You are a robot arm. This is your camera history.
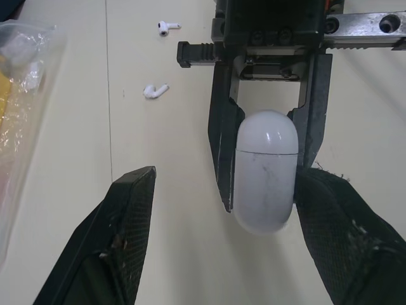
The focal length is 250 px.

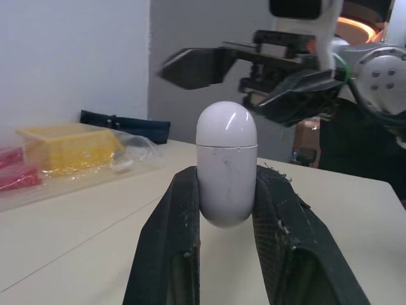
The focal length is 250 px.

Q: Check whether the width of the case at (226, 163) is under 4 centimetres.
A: yes
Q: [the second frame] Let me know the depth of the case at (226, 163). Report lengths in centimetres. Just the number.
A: 8.0
